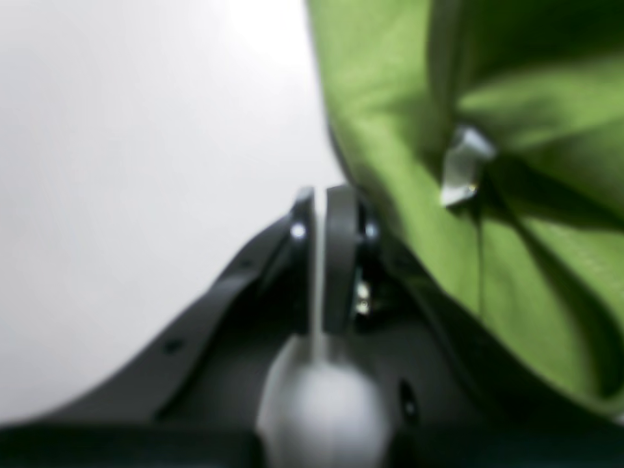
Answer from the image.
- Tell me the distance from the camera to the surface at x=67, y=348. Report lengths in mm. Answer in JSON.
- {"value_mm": 134}
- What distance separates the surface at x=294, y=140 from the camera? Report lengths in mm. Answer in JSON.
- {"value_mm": 126}
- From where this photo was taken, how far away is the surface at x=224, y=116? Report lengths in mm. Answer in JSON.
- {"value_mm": 125}
